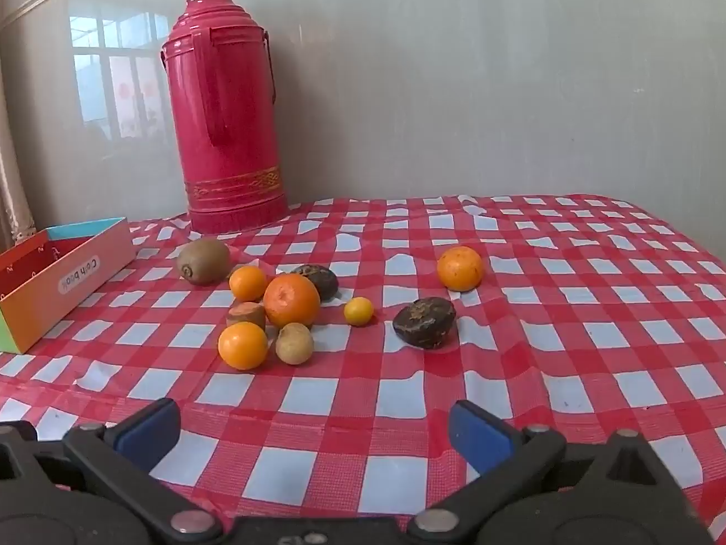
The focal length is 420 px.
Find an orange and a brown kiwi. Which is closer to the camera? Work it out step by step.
Orange: at (291, 295), depth ≈ 29.4 cm
Brown kiwi: at (204, 260), depth ≈ 39.5 cm
Comparison: 29.4 < 39.5
Answer: orange
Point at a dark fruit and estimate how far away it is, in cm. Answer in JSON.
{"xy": [424, 322], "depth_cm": 25.9}
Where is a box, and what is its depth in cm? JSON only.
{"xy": [19, 295], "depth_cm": 31.4}
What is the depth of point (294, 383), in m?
0.257
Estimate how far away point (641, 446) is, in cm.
6.8
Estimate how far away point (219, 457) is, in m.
0.206
